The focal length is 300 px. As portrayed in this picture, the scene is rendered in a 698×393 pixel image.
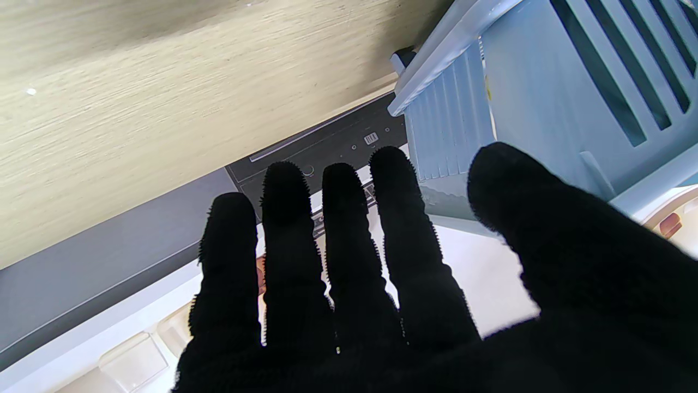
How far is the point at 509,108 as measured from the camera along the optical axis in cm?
19.1

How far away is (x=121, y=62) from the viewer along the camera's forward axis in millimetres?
163

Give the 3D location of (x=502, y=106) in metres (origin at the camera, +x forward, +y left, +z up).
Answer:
(0.194, -0.098, 0.058)

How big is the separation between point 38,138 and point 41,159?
0.107 ft

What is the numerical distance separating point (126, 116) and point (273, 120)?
184 mm

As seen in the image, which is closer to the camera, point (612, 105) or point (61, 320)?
point (612, 105)

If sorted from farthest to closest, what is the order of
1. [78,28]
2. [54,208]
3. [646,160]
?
[54,208], [646,160], [78,28]

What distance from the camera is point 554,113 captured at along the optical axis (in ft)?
0.56

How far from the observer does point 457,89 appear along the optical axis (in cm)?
24.3

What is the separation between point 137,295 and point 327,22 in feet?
1.57

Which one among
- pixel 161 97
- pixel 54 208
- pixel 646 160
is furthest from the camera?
pixel 54 208

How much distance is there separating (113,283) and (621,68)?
62.9 cm

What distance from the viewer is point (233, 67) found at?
224 millimetres

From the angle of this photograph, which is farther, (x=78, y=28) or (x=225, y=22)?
(x=225, y=22)

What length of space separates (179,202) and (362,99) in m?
0.35

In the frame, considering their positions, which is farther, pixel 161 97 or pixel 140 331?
pixel 140 331

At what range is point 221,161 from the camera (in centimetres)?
42.8

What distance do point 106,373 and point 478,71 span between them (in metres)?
0.60

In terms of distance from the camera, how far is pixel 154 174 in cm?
35.2

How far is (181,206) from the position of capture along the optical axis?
49.1cm

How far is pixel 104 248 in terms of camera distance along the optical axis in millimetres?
454

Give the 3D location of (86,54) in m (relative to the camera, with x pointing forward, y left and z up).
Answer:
(0.147, 0.133, 0.070)

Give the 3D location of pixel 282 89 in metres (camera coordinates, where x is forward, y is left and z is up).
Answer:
(0.305, 0.072, 0.107)
